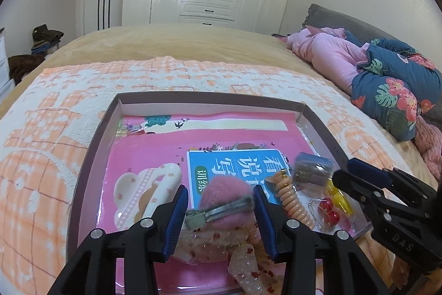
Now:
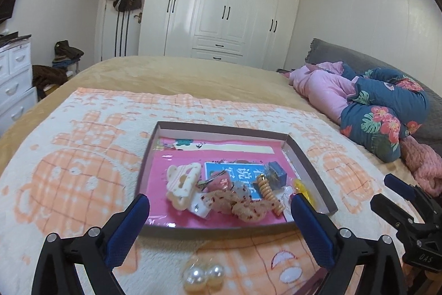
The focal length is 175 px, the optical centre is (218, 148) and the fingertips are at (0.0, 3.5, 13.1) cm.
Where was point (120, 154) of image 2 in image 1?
[68, 149]
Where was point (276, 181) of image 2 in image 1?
[297, 177]
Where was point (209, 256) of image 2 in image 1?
out of view
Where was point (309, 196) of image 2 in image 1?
[345, 202]
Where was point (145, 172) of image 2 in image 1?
[92, 177]
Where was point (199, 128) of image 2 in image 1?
[180, 98]
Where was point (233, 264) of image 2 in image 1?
out of view
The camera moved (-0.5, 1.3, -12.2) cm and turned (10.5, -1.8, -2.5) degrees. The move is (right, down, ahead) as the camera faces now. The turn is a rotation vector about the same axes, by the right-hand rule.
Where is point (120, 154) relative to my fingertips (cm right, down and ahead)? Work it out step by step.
Match in image 1: (68, 149)
Lens distortion: too large to triangulate
Depth by eye ≈ 28.7 cm
Right of the camera ≈ -18.3 cm
Down from the camera ≈ 1.1 cm
Offset = (right, down, depth) − fingertips = (-18.3, 1.1, 28.7) − (0.0, 3.5, 13.1) = (-18.3, -2.4, 15.6) cm
Would the fingertips close on that exact spot? no
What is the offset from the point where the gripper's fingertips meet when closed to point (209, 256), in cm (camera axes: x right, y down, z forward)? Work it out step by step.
Match in image 1: out of view, so can't triangulate
Depth by eye ≈ 18.2 cm
Right of the camera ≈ -1.2 cm
Down from the camera ≈ 13.1 cm
Offset = (right, down, depth) − fingertips = (-1.2, 13.1, 18.2) − (0.0, 3.5, 13.1) = (-1.2, 9.6, 5.1) cm
Would the fingertips close on that exact spot? no
